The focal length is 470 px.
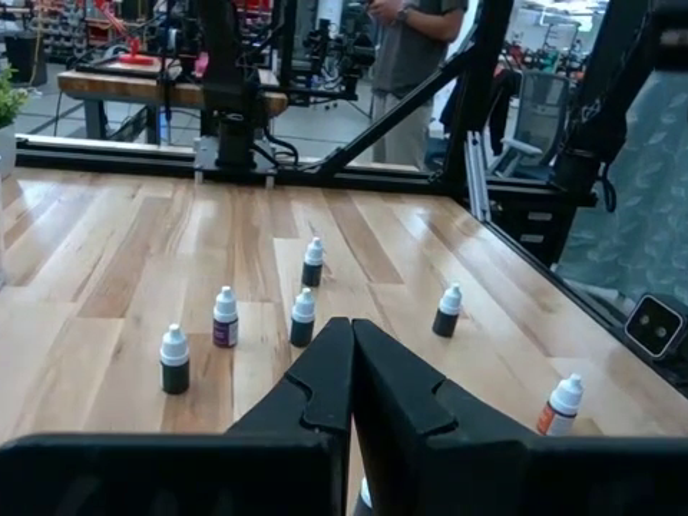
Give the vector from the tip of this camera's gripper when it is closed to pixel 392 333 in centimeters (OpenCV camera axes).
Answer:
(3.8, 4.6, 29.9)

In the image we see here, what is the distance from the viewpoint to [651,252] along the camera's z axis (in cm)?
187.9

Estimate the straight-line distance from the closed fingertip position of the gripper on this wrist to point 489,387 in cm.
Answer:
28.7

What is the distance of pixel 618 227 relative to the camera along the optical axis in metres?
2.026

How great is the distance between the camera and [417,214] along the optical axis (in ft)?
2.283

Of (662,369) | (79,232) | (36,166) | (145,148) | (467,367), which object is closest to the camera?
(467,367)

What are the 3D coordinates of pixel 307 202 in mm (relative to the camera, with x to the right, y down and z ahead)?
(-54, -80, 675)

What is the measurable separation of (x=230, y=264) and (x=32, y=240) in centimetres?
20.6

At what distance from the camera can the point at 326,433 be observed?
58 millimetres

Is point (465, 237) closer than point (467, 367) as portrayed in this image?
No

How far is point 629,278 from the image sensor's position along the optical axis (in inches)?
80.07

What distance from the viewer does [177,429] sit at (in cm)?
27.8

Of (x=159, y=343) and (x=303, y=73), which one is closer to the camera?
(x=159, y=343)

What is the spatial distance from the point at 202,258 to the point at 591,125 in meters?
0.685

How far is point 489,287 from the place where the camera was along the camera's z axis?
1.697 ft

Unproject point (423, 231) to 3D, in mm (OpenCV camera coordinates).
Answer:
(106, -35, 634)

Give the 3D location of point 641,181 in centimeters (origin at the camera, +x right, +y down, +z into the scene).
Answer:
(116.5, -30.1, 188.9)

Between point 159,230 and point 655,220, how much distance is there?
194.1cm

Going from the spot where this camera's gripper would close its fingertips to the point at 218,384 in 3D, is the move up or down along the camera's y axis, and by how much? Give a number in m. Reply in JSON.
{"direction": "down", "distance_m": 0.069}

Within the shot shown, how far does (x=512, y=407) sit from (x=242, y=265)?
28.3 cm

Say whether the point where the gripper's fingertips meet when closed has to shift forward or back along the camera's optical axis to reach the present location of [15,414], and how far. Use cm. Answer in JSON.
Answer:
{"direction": "forward", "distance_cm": 15.6}

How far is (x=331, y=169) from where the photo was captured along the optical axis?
2.421 ft

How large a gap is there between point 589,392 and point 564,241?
570 mm

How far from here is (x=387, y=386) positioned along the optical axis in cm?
7.5

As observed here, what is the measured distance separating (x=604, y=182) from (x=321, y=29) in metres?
2.528

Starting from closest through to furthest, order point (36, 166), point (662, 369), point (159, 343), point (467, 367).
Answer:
1. point (159, 343)
2. point (467, 367)
3. point (662, 369)
4. point (36, 166)

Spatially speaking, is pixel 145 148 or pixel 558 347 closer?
pixel 558 347
